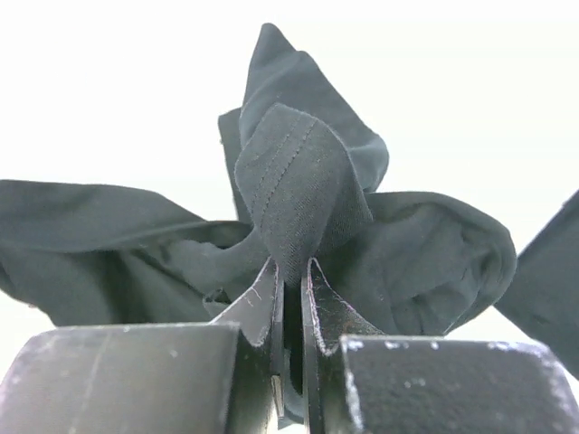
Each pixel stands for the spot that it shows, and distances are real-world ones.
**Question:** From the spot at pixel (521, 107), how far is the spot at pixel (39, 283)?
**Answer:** I'd say 0.467 m.

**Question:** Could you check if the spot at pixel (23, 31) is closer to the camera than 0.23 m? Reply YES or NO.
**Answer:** NO

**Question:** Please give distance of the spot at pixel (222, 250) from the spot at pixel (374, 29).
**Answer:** Best guess: 0.275 m.

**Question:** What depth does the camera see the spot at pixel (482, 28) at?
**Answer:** Roughly 0.346 m.

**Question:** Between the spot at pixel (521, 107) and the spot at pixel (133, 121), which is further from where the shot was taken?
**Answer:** The spot at pixel (133, 121) is further.

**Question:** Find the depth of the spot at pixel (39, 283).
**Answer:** 0.306 m.

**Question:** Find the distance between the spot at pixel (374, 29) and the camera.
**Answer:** Roughly 0.364 m from the viewpoint.

